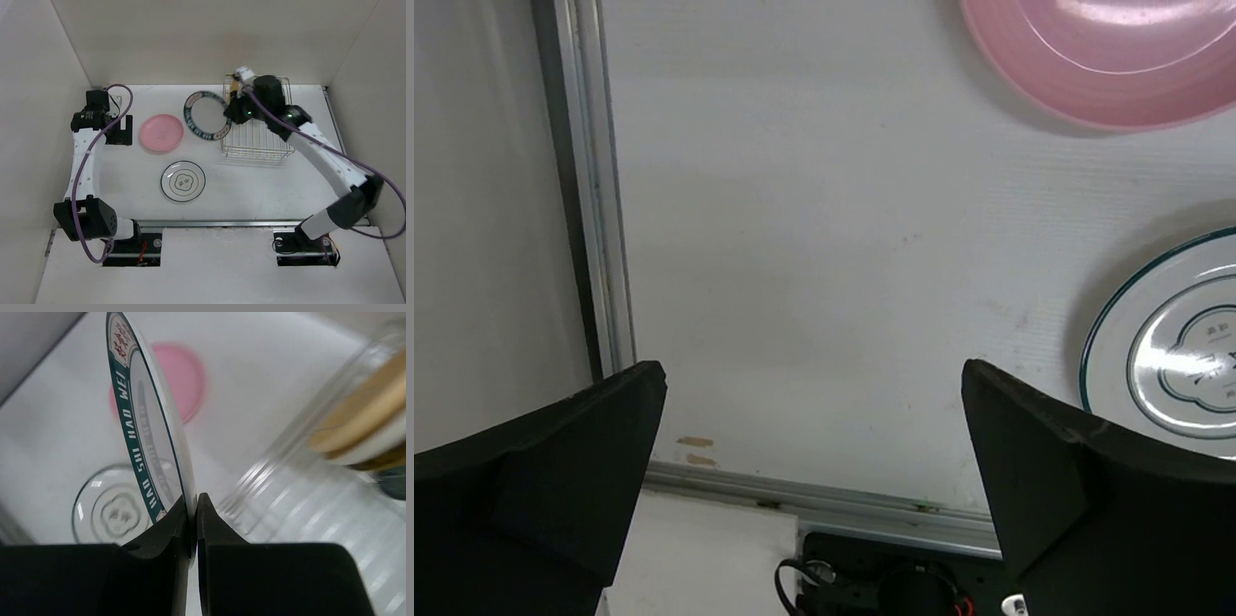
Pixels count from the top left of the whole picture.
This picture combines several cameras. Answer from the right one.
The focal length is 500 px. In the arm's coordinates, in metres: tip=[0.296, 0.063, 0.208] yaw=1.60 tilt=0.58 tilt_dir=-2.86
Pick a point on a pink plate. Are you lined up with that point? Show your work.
Pink plate: pixel (1108, 52)
Where the gripper would land: (868, 246)
Offset right in the image ≈ 0.127 m
Offset up in the image ≈ 0.110 m
Image right, in the arm's axes = (cos(yaw), sin(yaw)) = (cos(1.60), sin(1.60)) = (-0.029, 1.000)
Image up, in the arm's axes = (-sin(yaw), cos(yaw)) = (-1.000, -0.029)
Move = offset right × image right + offset up × image up = 0.127 × (-0.029, 1.000) + 0.110 × (-1.000, -0.029) = (-0.114, 0.124) m
Target = tip + move = (0.296, 0.063) + (-0.114, 0.124) = (0.182, 0.187) m
Length of the move = √((-0.114)² + 0.124²) = 0.168 m
Lined up (within 0.02 m)? 0.168 ≥ 0.02, so no
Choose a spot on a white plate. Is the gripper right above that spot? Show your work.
White plate: pixel (1185, 372)
Where the gripper would land: (868, 246)
Offset right in the image ≈ 0.208 m
Offset up in the image ≈ -0.078 m
Image right, in the arm's axes = (cos(yaw), sin(yaw)) = (cos(1.60), sin(1.60)) = (-0.029, 1.000)
Image up, in the arm's axes = (-sin(yaw), cos(yaw)) = (-1.000, -0.029)
Move = offset right × image right + offset up × image up = 0.208 × (-0.029, 1.000) + (-0.078) × (-1.000, -0.029) = (0.072, 0.210) m
Target = tip + move = (0.296, 0.063) + (0.072, 0.210) = (0.368, 0.273) m
Length of the move = √(0.072² + 0.210²) = 0.222 m
Lined up (within 0.02 m)? 0.222 ≥ 0.02, so no
